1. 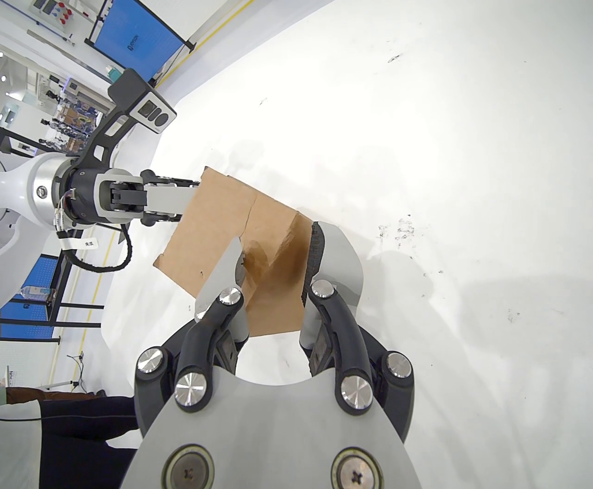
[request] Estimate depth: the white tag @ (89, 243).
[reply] around 189 mm
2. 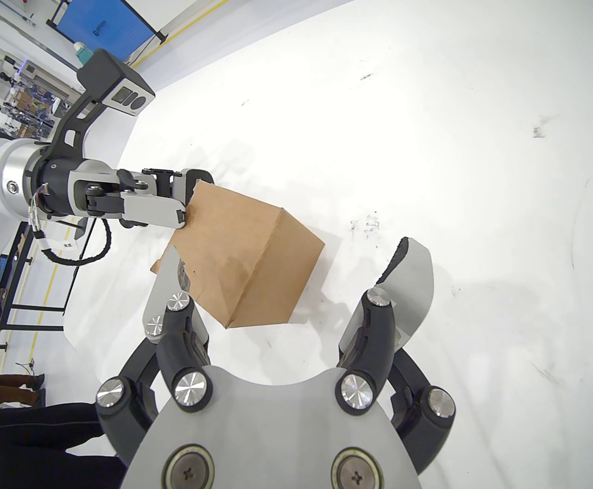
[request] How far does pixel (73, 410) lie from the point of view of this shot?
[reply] around 682 mm
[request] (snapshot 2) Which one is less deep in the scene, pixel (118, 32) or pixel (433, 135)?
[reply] pixel (433, 135)
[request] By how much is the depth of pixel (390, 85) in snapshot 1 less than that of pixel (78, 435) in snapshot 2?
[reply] 470 mm
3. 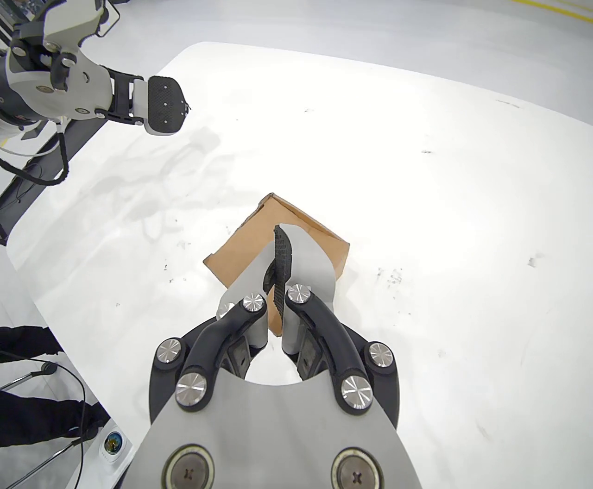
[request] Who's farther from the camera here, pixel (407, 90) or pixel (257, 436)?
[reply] pixel (407, 90)
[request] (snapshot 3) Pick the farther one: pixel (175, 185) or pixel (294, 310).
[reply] pixel (175, 185)
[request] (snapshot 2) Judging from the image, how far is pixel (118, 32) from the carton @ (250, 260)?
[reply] around 3844 mm
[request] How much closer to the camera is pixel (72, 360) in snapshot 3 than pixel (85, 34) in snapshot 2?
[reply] 2131 mm
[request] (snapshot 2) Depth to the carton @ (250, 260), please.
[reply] around 126 mm
